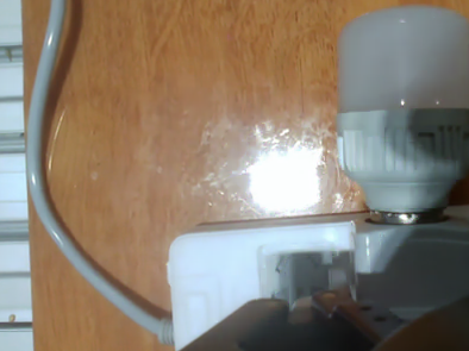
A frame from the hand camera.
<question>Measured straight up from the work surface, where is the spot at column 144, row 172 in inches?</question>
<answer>Measured up from the work surface, the spot at column 144, row 172 is at 0.0 inches.</answer>
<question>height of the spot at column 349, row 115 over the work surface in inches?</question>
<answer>Measured up from the work surface, the spot at column 349, row 115 is at 3.2 inches.</answer>
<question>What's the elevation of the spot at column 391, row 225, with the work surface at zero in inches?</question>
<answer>Relative to the work surface, the height of the spot at column 391, row 225 is 3.5 inches.</answer>
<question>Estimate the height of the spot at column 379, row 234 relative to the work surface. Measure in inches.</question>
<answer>The spot at column 379, row 234 is 3.6 inches above the work surface.</answer>
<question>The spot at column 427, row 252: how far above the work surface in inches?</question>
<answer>Measured up from the work surface, the spot at column 427, row 252 is at 3.7 inches.</answer>
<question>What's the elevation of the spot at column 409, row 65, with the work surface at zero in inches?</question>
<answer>Measured up from the work surface, the spot at column 409, row 65 is at 3.7 inches.</answer>
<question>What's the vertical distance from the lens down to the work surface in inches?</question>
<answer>The lens's height over the work surface is 10.5 inches.</answer>
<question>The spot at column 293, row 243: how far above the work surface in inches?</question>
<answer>Measured up from the work surface, the spot at column 293, row 243 is at 1.1 inches.</answer>
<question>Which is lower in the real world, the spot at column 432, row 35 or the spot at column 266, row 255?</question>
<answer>The one that's lower is the spot at column 266, row 255.</answer>
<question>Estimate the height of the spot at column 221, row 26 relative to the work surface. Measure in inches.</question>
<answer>Relative to the work surface, the height of the spot at column 221, row 26 is 0.0 inches.</answer>
